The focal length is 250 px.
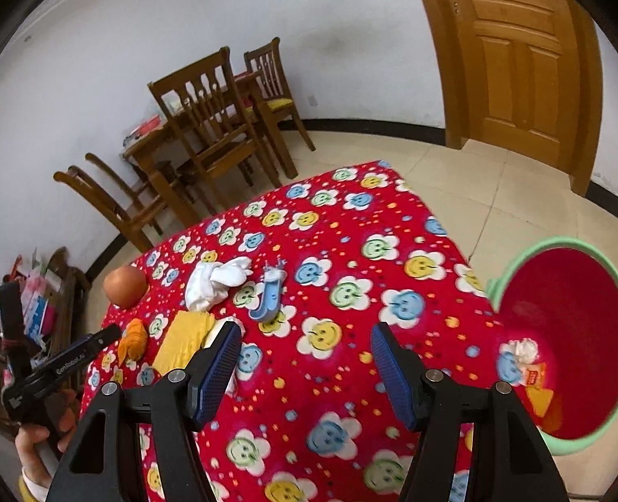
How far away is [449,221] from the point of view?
3.124ft

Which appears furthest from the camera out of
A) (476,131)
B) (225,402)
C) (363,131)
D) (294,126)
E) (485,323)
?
(294,126)

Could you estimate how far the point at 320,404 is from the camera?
0.526 feet

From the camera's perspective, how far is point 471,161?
1.167 meters

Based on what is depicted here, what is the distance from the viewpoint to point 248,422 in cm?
16.3

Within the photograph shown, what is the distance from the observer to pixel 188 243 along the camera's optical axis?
0.381 m

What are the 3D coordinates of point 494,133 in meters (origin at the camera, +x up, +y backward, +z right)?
(0.767, -1.134, 1.179)

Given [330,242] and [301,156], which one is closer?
[330,242]

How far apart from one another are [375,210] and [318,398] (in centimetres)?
21.4

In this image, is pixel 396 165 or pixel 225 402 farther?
pixel 396 165

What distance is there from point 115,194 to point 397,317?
231.6cm

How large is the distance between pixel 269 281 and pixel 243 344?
68 mm

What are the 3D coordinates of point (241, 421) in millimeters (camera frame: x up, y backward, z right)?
(-139, -165, -56)

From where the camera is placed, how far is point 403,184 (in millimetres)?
306

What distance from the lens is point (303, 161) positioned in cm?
172.2

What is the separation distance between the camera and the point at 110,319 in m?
0.328

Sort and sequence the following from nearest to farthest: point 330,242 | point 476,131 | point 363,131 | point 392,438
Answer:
point 392,438, point 330,242, point 476,131, point 363,131

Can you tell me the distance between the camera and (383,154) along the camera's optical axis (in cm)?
145.9

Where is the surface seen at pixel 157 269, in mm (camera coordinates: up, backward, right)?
(-29, -370, -259)

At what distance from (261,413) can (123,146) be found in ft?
7.931

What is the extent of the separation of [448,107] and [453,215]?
2.374ft

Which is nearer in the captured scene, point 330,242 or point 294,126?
point 330,242

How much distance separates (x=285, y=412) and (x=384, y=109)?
5.884 ft
